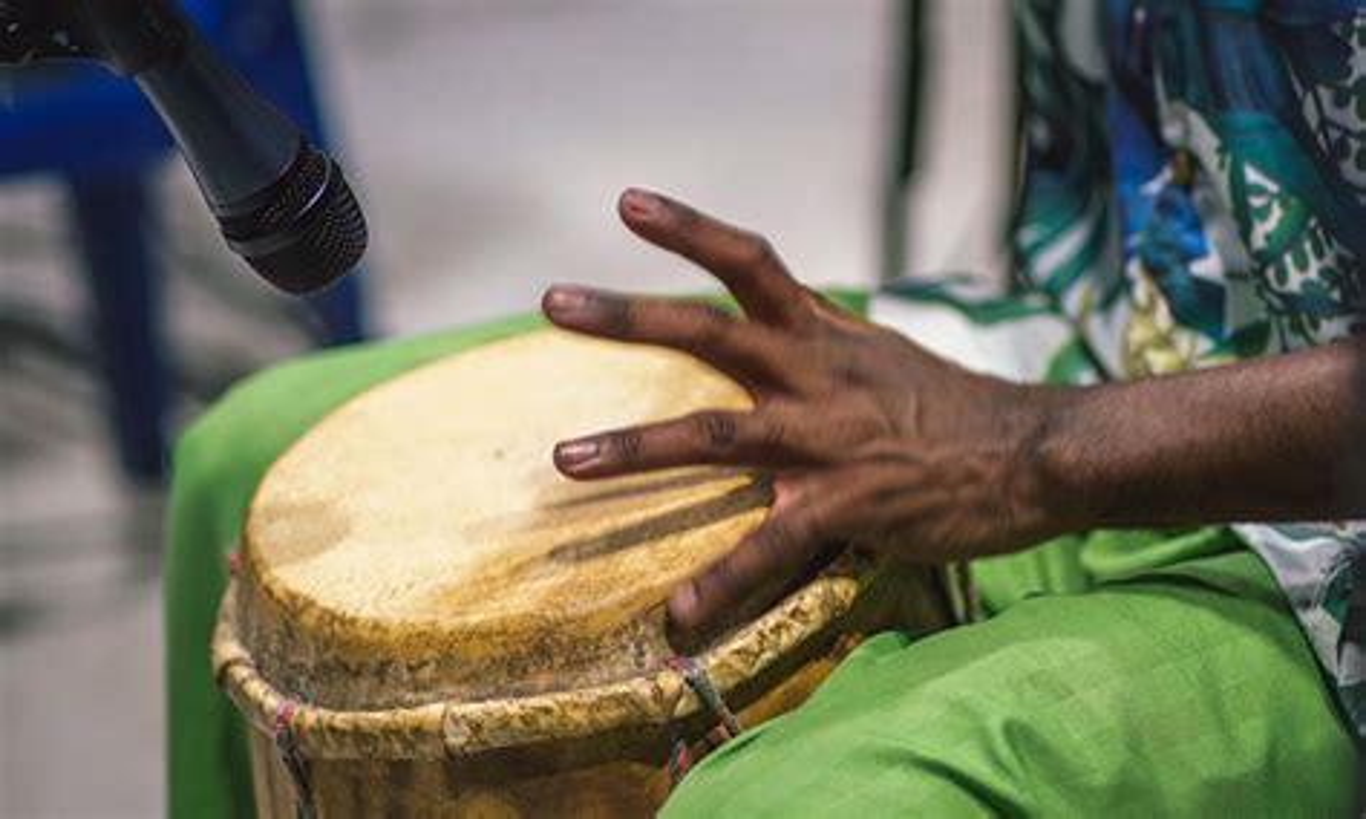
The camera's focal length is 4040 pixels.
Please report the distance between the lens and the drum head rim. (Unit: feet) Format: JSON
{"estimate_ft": 4.9}

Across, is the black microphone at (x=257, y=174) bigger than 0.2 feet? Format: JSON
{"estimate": false}

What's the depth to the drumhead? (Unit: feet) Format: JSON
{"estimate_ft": 5.2}

